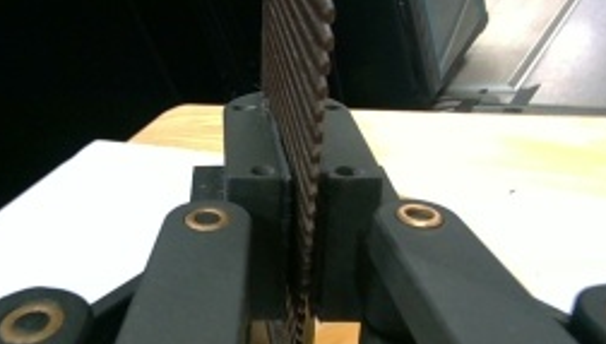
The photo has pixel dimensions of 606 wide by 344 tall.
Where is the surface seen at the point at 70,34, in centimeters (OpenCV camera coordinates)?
(-52.9, -31.3, 112.7)

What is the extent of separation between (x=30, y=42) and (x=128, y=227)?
90.5 centimetres

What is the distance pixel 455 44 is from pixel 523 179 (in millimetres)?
1651

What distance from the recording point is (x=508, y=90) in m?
1.681

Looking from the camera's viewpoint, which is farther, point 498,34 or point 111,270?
point 498,34

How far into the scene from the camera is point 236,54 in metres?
1.349

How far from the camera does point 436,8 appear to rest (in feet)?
5.392

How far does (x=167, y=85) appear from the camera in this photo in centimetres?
134.1

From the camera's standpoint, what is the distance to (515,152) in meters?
0.330

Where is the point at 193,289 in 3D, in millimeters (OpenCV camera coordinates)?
(-13, 14, 63)

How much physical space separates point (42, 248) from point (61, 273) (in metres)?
0.045

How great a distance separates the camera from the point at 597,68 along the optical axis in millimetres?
1630

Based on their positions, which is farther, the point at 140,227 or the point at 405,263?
the point at 140,227

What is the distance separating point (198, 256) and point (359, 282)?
3.3cm

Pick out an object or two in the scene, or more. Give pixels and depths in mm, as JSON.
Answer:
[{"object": "comb", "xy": [296, 8], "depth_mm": 84}]

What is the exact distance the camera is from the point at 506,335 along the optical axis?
0.192 feet

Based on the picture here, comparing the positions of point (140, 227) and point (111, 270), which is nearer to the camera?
point (111, 270)

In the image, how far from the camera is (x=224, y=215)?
0.258 feet
